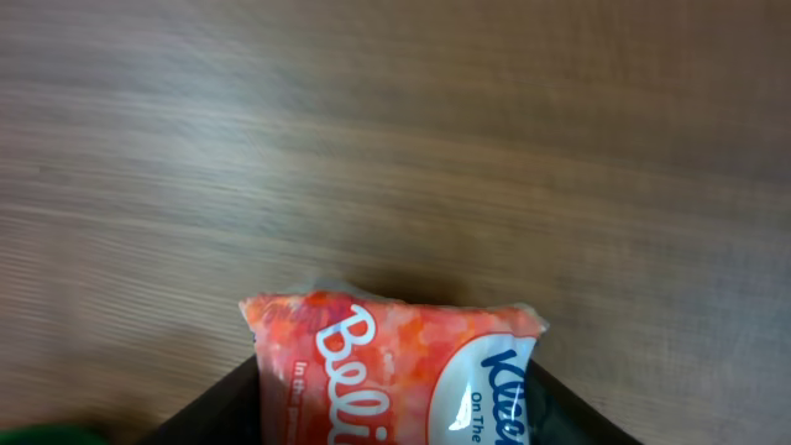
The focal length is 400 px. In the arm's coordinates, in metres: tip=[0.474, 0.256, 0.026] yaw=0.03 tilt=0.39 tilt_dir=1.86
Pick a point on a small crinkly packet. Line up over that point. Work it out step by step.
Small crinkly packet: pixel (391, 372)
Going straight down, the gripper lands at: (390, 368)
Offset right in the picture ≈ 0.001 m
Offset up in the picture ≈ 0.006 m
Picture right, in the arm's axes = (cos(yaw), sin(yaw)) = (cos(0.03), sin(0.03)) = (1.000, 0.030)
Picture up, in the arm's axes = (-sin(yaw), cos(yaw)) = (-0.030, 1.000)
Move = offset right × picture right + offset up × picture up = 0.001 × (1.000, 0.030) + 0.006 × (-0.030, 1.000) = (0.001, 0.006) m
Target = tip + move = (0.474, 0.256) + (0.001, 0.006) = (0.475, 0.262) m
Length of the move = √(0.001² + 0.006²) = 0.006 m
Lined up to begin with (within 0.02 m)? 0.006 < 0.02, so yes
